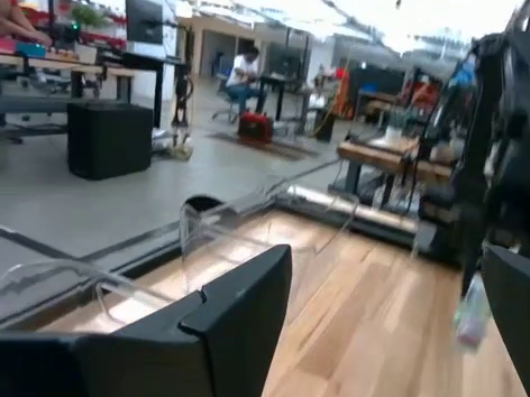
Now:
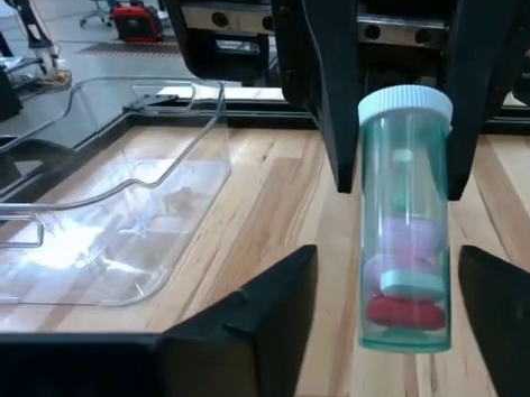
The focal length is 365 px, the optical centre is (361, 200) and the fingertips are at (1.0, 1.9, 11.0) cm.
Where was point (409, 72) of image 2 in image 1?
[513, 234]
